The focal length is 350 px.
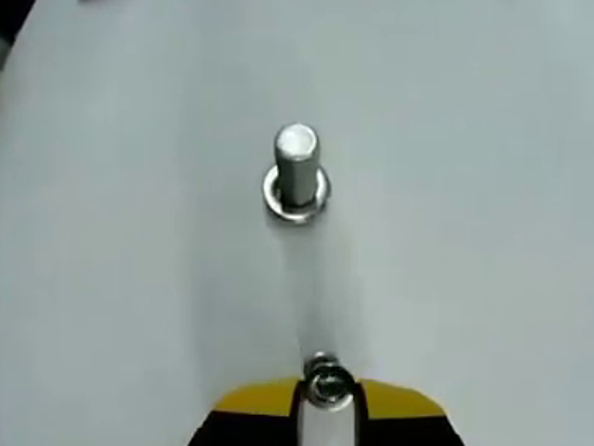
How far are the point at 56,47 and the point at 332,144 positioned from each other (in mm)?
278

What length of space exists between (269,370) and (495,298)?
134mm

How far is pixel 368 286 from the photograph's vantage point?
0.594 ft

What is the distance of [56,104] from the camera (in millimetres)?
221

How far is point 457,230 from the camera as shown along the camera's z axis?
0.189 m

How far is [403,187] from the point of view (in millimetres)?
197

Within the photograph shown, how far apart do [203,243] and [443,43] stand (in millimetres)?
229

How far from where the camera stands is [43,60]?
0.239m

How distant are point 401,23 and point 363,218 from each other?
0.170 metres

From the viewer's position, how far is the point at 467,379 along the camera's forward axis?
0.164 m

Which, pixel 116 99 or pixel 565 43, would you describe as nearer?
pixel 116 99

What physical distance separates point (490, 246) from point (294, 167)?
0.131 meters

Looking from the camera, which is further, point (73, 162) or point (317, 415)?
point (73, 162)

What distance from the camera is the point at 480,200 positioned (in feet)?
0.640

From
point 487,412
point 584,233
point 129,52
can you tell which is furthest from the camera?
point 129,52

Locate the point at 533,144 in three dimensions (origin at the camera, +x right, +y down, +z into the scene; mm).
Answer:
(170, -58, 208)

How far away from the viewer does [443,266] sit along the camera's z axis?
0.183m

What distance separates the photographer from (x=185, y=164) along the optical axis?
0.203 m

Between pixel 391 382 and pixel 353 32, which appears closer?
pixel 391 382

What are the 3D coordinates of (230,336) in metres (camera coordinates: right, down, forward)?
(-0.035, 0.059, 0.174)

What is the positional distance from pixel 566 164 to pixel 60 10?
49.7cm

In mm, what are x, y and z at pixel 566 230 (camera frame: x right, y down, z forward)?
(184, 4, 189)

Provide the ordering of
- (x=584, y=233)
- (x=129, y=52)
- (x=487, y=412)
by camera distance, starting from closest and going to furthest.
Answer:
(x=487, y=412) < (x=584, y=233) < (x=129, y=52)
